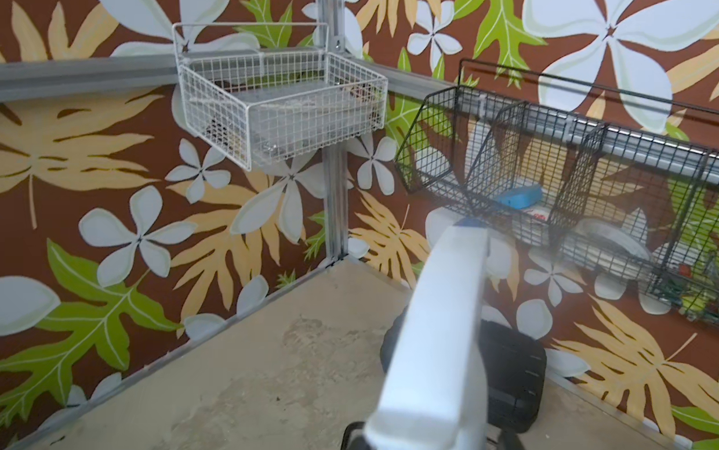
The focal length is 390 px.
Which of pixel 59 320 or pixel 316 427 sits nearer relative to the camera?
pixel 316 427

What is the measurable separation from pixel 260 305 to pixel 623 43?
762 mm

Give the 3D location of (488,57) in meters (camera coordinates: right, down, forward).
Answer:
(0.189, -0.226, 0.545)

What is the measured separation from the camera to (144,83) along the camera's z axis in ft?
1.792

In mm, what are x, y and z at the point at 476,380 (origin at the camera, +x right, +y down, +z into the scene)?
(26, 31, 81)

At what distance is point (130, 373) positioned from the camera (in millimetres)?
707

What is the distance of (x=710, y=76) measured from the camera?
366mm

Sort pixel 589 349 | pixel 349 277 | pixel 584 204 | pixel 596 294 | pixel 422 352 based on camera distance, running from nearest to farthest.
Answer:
1. pixel 422 352
2. pixel 584 204
3. pixel 596 294
4. pixel 589 349
5. pixel 349 277

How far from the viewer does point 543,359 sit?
0.559 meters

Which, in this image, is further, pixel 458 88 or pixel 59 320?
pixel 59 320

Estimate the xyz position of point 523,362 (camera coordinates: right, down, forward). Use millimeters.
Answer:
(251, 195, 556)

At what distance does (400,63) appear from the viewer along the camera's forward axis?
0.661m

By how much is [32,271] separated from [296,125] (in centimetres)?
36.3

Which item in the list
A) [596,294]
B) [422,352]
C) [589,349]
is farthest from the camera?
[589,349]

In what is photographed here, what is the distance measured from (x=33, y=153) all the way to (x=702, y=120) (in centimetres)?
76.7

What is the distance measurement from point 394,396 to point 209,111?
1.787ft

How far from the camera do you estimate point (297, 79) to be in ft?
2.320

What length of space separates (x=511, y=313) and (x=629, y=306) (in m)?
0.203

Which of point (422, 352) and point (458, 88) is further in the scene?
point (458, 88)

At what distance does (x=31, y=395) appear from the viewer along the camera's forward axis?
61.7 cm

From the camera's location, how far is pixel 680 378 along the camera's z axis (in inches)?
19.33

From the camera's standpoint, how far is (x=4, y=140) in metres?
0.503

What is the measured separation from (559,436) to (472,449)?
22.82 inches
